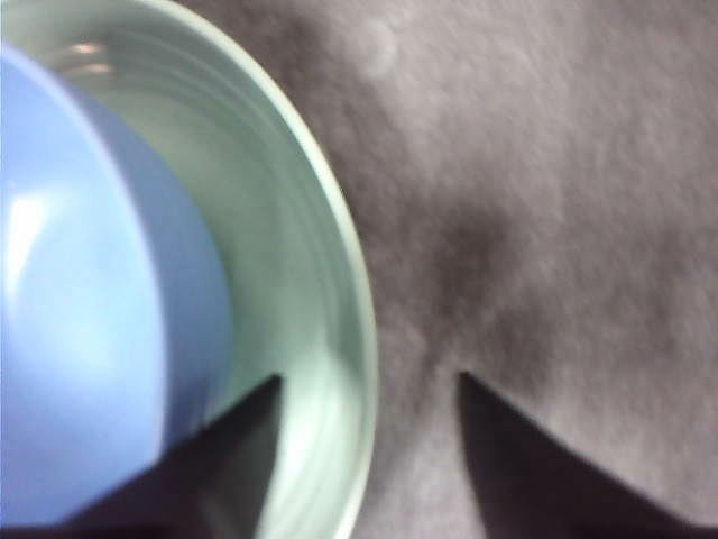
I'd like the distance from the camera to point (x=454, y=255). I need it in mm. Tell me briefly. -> Along the camera's viewing axis, point (x=454, y=255) is 132mm out.
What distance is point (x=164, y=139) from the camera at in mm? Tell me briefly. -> The estimated depth of point (x=164, y=139) from the camera is 155mm.
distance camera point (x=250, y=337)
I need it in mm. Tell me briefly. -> The camera's distance to point (x=250, y=337) comes out to 148mm.
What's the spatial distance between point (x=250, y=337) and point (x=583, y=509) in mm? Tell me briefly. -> distance from point (x=250, y=337) to point (x=583, y=509) is roughly 102mm
